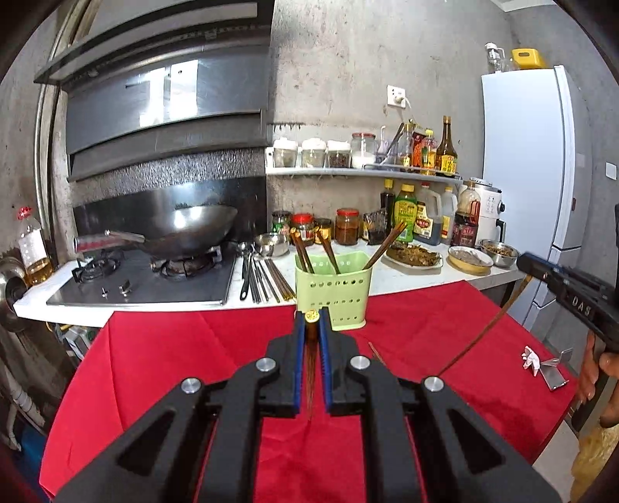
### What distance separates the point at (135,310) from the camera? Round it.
Roughly 47 centimeters

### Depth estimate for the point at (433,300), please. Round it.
Roughly 54 centimeters

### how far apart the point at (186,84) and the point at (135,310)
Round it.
Roughly 74 centimeters

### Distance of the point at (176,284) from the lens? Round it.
Roughly 58 centimeters

